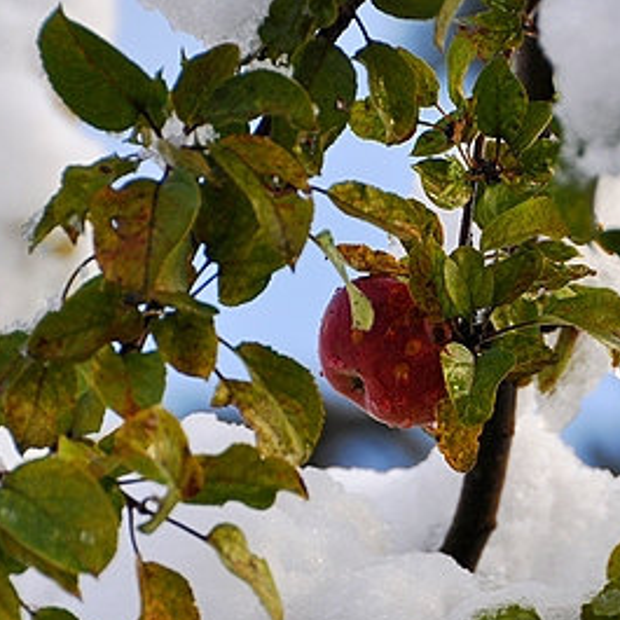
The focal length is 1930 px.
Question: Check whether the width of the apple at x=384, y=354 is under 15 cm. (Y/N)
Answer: Y

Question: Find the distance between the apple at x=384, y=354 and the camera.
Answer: 92.6 cm

